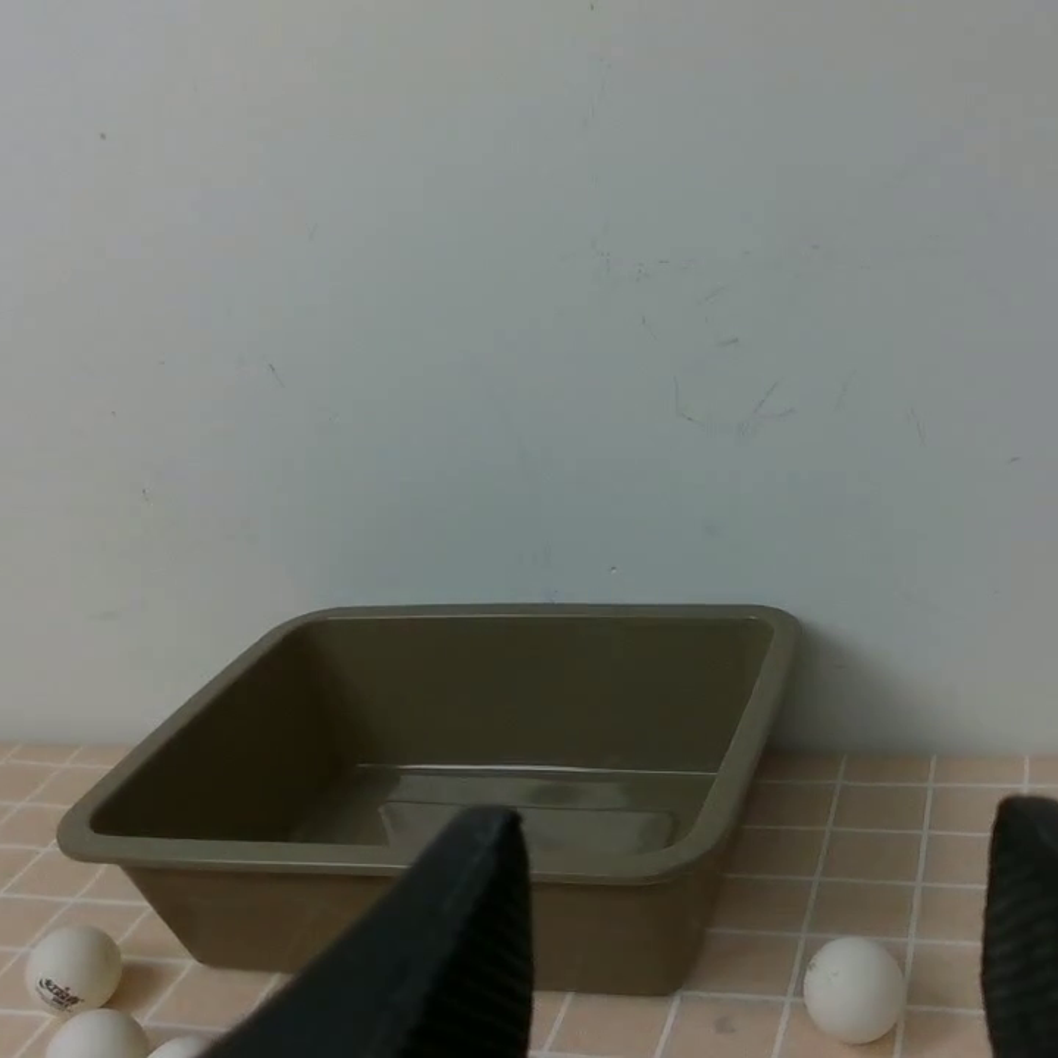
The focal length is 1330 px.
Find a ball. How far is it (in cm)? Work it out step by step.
Location: (854, 979)
Edges: (803, 991), (904, 991)
Span in pixels = 904 - 803 = 101 px
Physical span ≈ 4.0 cm
Distance = focal length · physical span / span in pixels = 1330 · 4.0 / 101 = 52.7 cm
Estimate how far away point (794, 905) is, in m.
0.618
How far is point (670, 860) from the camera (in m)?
0.510
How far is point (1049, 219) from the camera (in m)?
0.590
